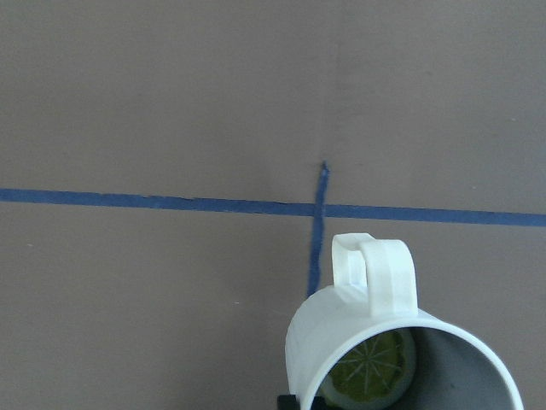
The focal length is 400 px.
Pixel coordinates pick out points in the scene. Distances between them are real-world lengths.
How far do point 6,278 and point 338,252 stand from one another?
0.25 meters

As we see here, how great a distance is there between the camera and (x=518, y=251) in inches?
12.36

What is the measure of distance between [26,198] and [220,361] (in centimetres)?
19.2

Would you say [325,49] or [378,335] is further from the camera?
[325,49]

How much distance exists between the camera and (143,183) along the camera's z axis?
0.30 metres

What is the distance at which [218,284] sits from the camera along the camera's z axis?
30.5 centimetres

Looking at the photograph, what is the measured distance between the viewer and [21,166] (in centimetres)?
29.8

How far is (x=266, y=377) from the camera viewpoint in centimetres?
30.8

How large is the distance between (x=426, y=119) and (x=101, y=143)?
250 millimetres

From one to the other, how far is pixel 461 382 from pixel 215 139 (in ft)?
0.73

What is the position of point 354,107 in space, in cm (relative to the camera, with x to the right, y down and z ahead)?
(6.2, -7.7, 30.6)

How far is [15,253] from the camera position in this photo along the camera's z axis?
0.979 feet

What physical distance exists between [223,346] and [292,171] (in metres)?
0.14

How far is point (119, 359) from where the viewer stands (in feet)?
0.99

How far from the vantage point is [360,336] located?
0.485ft

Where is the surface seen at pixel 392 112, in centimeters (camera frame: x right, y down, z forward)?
(9.2, -7.4, 30.7)

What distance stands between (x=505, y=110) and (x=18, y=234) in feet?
1.27

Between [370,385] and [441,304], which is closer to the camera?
[370,385]

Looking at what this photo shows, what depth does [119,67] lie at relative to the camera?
0.981 ft

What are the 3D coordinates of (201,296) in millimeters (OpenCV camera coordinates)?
(-55, 69, 305)
